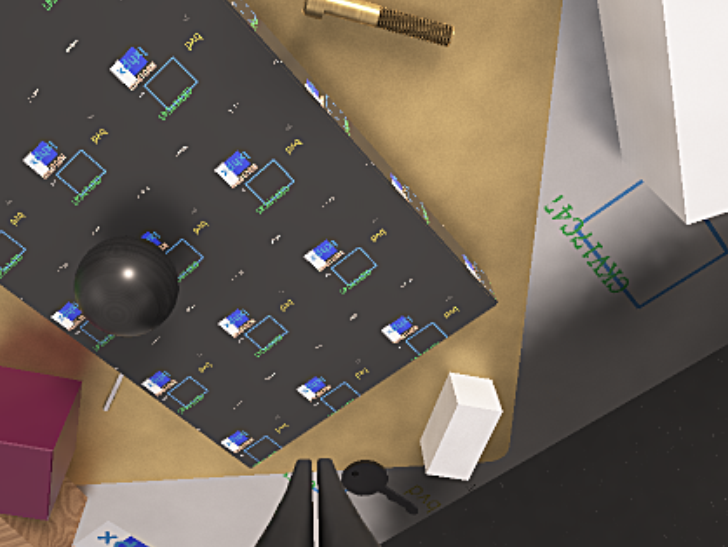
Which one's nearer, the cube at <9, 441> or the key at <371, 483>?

The cube.

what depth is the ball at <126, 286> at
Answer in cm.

24.9 centimetres.

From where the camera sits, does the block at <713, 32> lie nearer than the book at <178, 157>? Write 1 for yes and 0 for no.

1

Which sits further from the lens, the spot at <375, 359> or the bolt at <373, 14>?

The spot at <375, 359>.

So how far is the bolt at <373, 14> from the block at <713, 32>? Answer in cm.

11.1 centimetres.

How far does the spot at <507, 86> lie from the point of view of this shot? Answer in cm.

28.4 centimetres.

